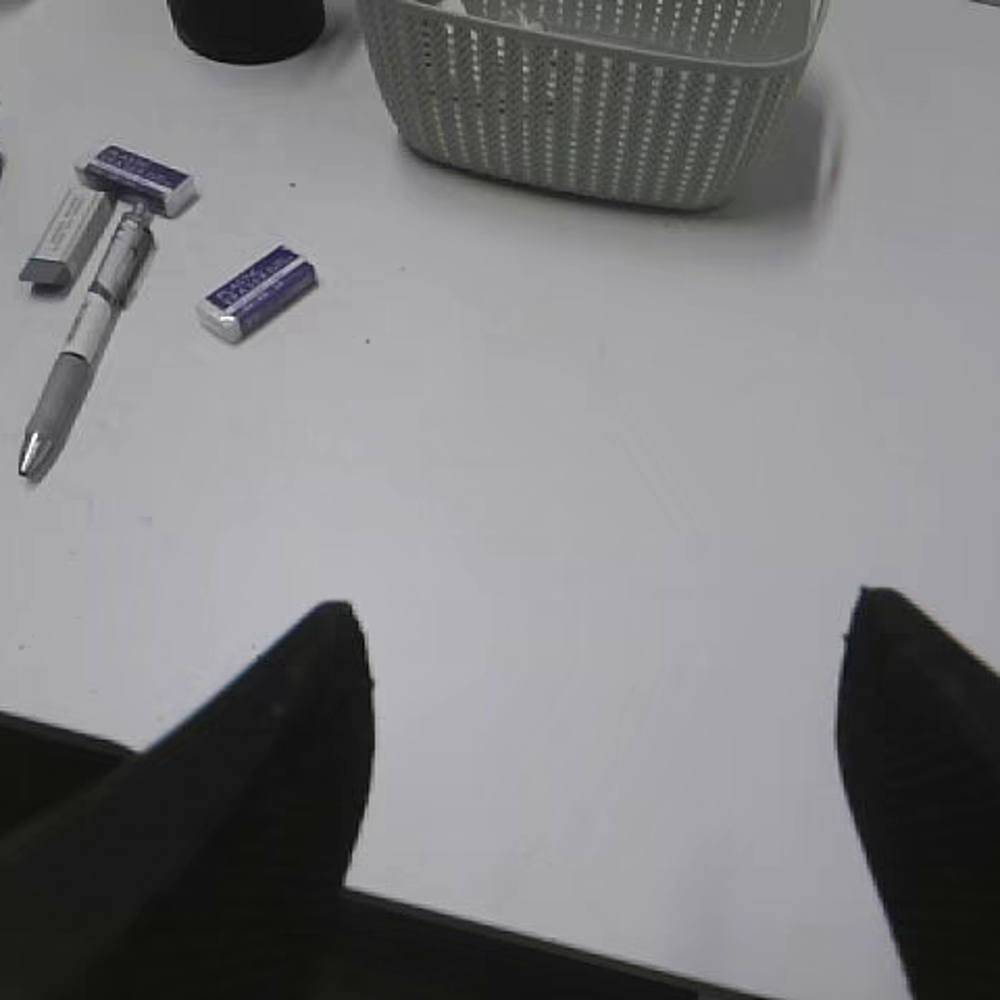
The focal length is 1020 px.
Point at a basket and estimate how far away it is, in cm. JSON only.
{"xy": [601, 94], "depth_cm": 43.8}
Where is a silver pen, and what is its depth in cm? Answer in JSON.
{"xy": [84, 361], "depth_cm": 40.7}
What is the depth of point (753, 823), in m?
0.336
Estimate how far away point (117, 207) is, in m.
0.463
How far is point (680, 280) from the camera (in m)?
0.476
